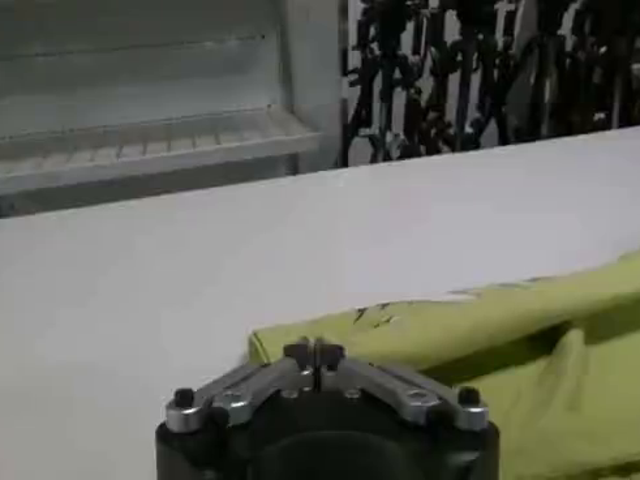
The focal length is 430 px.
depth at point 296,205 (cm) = 49.8
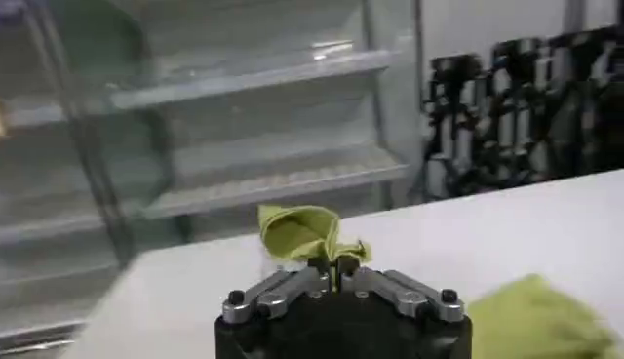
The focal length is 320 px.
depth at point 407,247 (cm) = 51.3
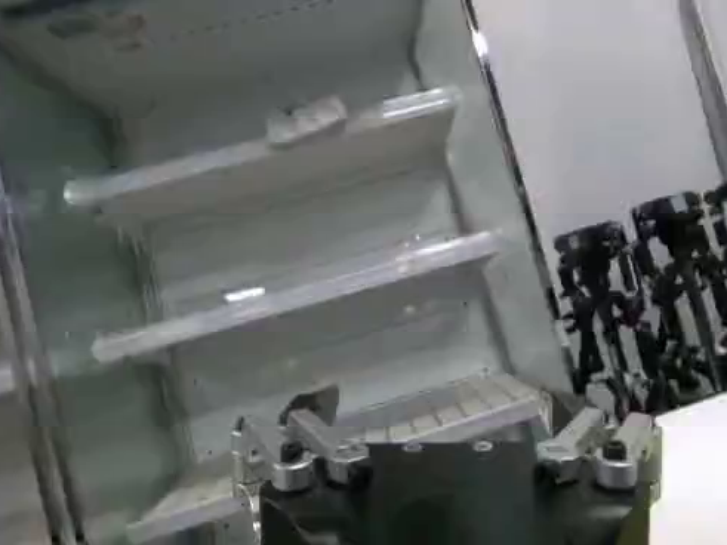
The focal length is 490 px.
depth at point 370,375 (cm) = 138.1
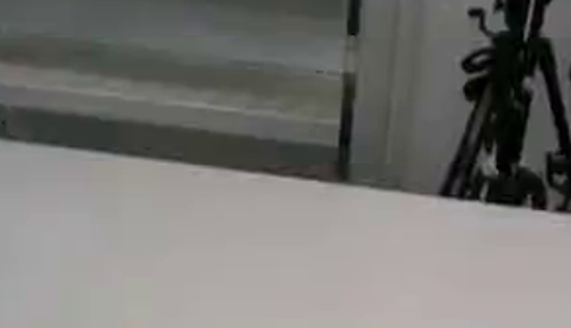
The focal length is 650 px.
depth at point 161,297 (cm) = 39.7
